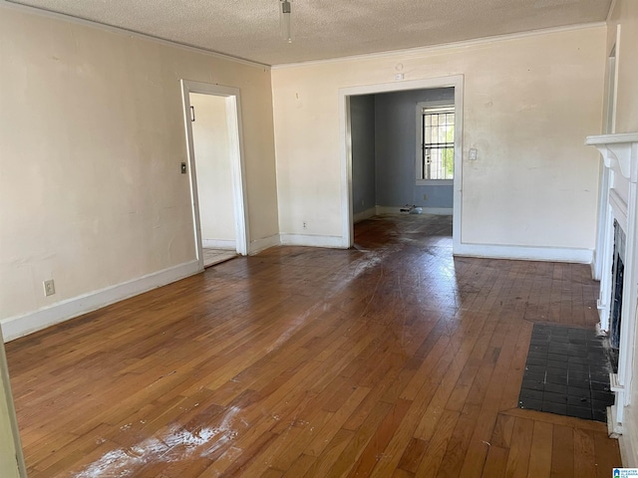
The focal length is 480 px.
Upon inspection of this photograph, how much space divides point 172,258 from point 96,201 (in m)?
1.12

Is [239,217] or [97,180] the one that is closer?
[97,180]

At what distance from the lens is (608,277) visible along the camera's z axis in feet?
11.2

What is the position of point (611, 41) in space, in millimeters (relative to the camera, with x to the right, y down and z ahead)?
(2610, -1765, 4238)

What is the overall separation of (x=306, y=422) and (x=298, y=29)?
3.69 m

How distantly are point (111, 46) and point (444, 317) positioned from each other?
377 cm

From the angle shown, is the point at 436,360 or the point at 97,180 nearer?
the point at 436,360

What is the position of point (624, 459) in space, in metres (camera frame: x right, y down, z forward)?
(1.26, 0.91, 1.97)

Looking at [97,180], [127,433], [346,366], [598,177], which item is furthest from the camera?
[598,177]

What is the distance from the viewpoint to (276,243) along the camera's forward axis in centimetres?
698

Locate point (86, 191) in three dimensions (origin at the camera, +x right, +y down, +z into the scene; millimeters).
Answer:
(-2028, -413, 4141)

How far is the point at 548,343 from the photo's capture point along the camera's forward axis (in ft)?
10.5

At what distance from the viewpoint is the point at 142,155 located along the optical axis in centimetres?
468

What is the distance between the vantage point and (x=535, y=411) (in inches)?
94.6

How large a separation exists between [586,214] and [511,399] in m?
3.43

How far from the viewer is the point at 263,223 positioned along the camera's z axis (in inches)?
263

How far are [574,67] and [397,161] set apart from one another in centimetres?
492

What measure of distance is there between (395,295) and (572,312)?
1.45m

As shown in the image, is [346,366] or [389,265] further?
[389,265]

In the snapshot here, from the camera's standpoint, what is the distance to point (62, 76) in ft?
12.8

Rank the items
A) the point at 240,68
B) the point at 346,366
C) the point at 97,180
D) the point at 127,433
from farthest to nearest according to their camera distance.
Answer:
1. the point at 240,68
2. the point at 97,180
3. the point at 346,366
4. the point at 127,433

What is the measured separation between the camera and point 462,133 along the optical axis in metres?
5.61

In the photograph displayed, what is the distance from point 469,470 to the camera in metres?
1.99
